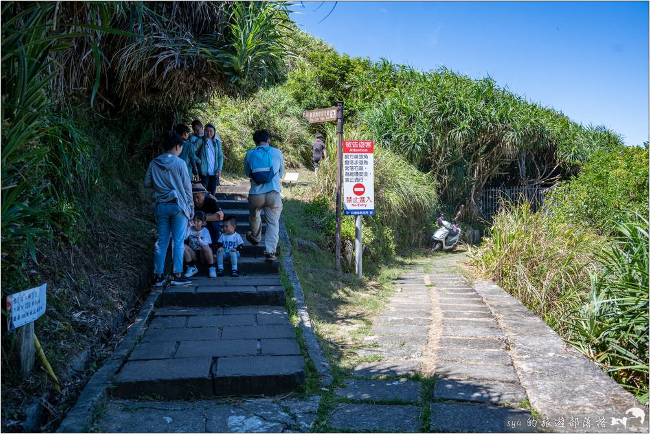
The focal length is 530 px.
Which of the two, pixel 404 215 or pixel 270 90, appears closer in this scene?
pixel 404 215

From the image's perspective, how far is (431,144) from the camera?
45.4ft

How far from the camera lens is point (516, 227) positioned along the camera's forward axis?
7480 mm

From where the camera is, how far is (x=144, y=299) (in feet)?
17.0

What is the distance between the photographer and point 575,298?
237 inches

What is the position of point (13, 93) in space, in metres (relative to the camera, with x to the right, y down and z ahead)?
(-1.72, -0.68, 2.91)

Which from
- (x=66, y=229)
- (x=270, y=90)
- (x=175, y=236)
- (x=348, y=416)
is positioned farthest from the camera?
(x=270, y=90)

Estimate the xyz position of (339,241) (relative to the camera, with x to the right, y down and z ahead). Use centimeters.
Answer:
(23, 39, 826)

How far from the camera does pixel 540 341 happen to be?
4.20 metres

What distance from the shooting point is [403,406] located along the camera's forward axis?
3078 millimetres

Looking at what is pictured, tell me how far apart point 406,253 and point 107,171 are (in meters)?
7.00

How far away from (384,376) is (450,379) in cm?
45

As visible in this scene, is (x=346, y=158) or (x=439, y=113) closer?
(x=346, y=158)

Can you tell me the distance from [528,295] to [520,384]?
3.62 m

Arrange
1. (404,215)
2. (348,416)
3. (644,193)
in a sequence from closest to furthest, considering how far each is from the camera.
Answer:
(348,416) < (644,193) < (404,215)

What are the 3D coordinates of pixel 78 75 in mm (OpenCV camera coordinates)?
(-2465, -1412, 5273)

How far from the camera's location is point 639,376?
12.7 feet

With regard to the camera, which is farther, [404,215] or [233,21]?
[404,215]

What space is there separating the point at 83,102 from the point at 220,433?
4.39 meters

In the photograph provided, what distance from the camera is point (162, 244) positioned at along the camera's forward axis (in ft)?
17.5

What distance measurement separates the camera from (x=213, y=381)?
126 inches

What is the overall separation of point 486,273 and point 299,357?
482 cm

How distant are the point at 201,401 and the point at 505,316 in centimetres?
321
